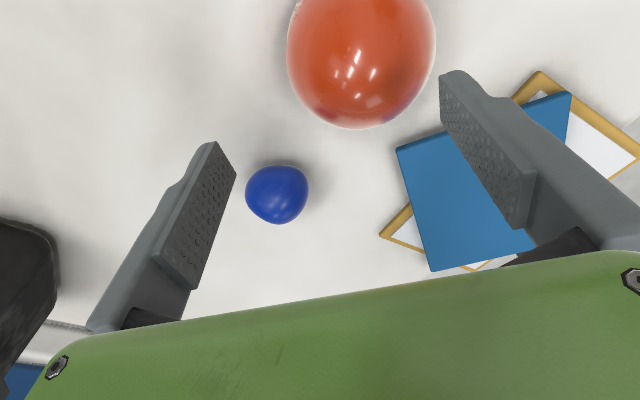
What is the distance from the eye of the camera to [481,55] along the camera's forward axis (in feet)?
0.764

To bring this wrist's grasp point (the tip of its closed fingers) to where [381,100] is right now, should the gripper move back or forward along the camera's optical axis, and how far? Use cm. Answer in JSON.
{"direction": "forward", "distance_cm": 2.6}

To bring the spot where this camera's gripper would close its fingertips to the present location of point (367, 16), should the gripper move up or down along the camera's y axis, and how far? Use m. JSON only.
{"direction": "up", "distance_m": 0.062}

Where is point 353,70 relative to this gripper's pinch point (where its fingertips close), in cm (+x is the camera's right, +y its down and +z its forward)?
(1.5, -3.6, 1.6)

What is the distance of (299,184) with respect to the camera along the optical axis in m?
0.270

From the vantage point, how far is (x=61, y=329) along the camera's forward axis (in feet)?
6.797

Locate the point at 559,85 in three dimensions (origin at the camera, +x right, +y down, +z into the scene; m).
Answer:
(0.194, -0.093, 0.242)

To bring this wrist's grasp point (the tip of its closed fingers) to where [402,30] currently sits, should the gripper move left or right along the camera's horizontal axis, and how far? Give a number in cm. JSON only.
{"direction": "right", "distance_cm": 4.1}

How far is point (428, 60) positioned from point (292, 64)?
83mm

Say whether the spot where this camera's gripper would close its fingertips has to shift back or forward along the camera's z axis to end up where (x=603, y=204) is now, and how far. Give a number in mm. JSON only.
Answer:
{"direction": "back", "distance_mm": 83}

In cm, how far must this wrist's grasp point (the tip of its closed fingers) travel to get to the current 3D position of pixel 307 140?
14.2

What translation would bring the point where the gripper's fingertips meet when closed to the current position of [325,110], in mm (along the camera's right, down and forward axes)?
(1, -24, 47)

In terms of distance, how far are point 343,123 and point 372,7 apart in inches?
2.60

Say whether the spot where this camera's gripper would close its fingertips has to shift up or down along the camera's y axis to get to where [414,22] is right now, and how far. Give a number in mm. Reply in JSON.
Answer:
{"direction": "up", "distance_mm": 64}

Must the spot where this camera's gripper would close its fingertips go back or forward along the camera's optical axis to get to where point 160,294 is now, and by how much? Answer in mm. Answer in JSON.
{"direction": "back", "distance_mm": 48}

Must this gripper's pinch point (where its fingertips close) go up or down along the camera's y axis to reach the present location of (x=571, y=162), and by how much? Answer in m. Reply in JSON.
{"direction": "down", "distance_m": 0.024}

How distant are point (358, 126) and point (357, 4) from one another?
69 millimetres

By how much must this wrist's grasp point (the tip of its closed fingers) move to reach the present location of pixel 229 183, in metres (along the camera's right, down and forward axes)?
(-0.047, 0.025, 0.005)

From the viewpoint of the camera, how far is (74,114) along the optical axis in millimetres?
264

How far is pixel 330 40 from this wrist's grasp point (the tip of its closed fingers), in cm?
5.5
